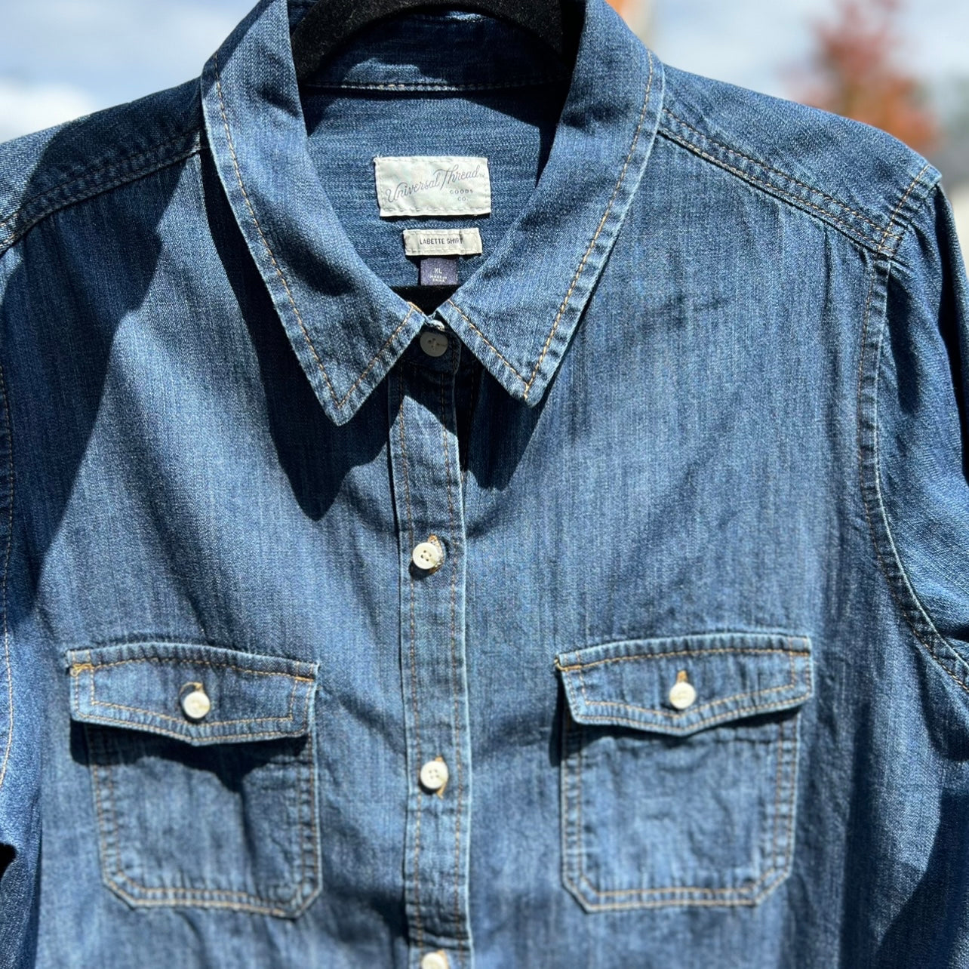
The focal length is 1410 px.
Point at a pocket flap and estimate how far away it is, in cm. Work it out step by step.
Location: (183, 675)
Endpoints: (72, 681), (310, 699)
Apparent span = √((310 − 72)² + (699 − 681)²) = 239 px
True span ≈ 10.6 cm
Depth = focal length × true span ÷ apparent span = 1410 × 10.6 ÷ 239 = 62.5 cm
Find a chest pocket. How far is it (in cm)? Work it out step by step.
Location: (681, 768)
Endpoints: (635, 906), (726, 633)
Apparent span = √((726 − 635)² + (906 − 633)²) = 288 px
True span ≈ 13.0 cm
Depth = focal length × true span ÷ apparent span = 1410 × 13.0 ÷ 288 = 63.6 cm
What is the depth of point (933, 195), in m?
0.596
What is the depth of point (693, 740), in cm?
63.8
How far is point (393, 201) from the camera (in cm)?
63.1
